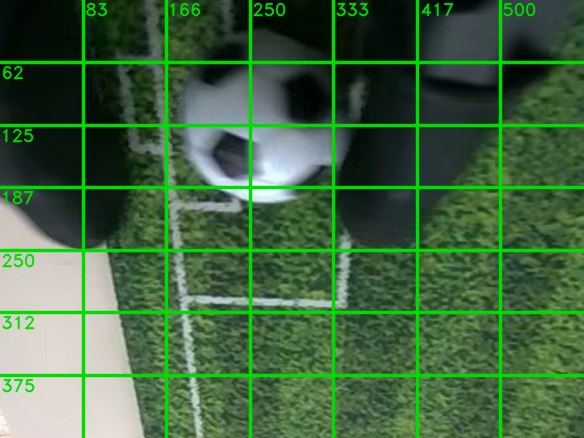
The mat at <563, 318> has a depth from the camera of 5.1 inches.
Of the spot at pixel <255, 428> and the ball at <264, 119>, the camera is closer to the ball at <264, 119>.
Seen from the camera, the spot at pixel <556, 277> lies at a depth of 4.8 inches.
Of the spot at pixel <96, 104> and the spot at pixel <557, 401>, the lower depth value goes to the spot at pixel <96, 104>.
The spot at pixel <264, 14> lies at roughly 3.6 inches from the camera.
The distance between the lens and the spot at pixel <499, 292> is 4.9 inches.
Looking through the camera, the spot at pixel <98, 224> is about 4.2 inches away.
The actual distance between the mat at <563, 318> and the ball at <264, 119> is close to 3.0 inches.
